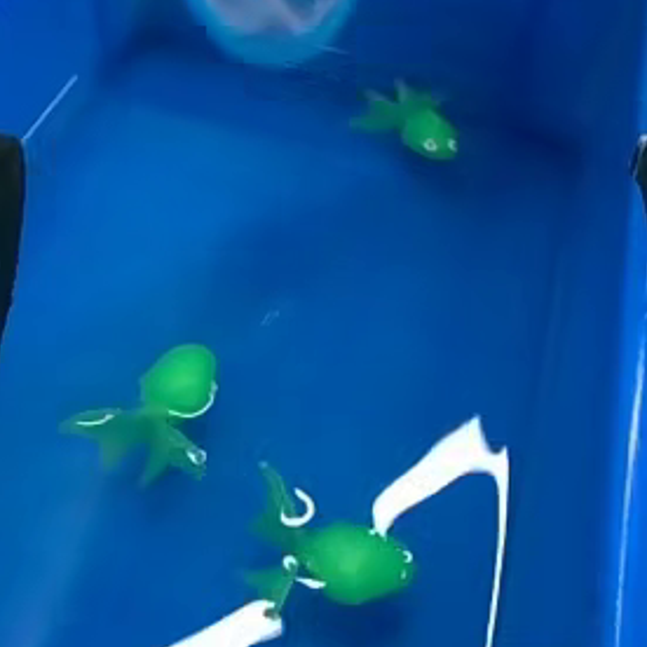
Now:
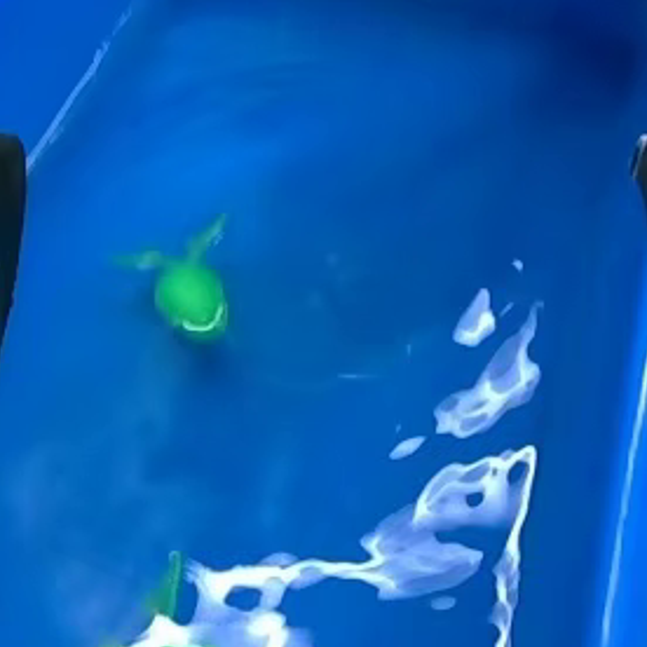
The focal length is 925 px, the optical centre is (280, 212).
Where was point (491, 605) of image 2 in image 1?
out of view
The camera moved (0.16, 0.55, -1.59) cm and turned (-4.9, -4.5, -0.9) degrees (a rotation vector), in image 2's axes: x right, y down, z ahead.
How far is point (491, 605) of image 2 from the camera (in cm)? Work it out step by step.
Match in image 1: out of view, so can't triangulate
Estimated depth: about 19.8 cm
